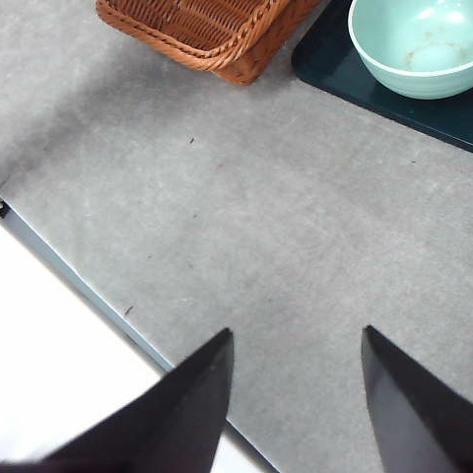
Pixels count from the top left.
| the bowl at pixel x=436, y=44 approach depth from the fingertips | 28.8 centimeters. |
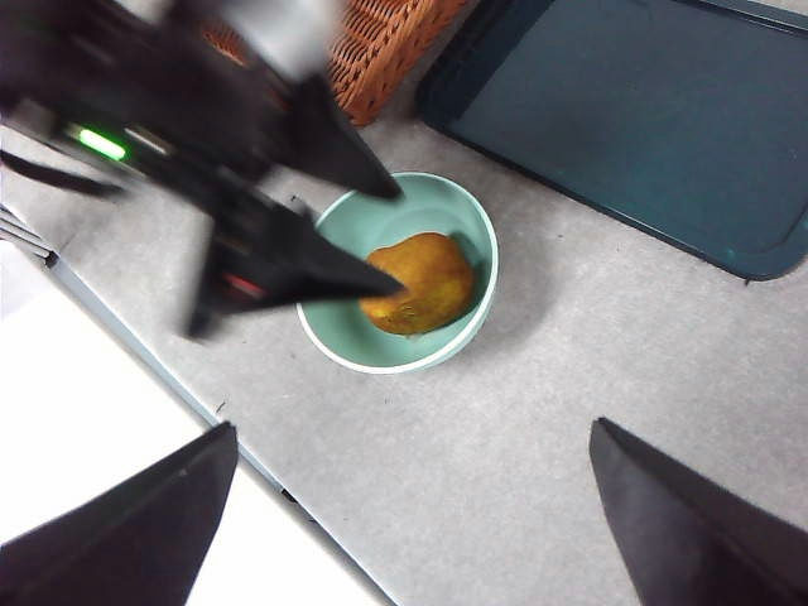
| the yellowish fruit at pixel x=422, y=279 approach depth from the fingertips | 19.7 centimeters. |
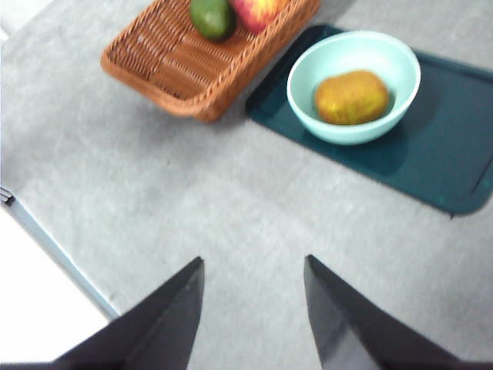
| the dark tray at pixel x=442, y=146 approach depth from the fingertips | 21.9 centimeters. |
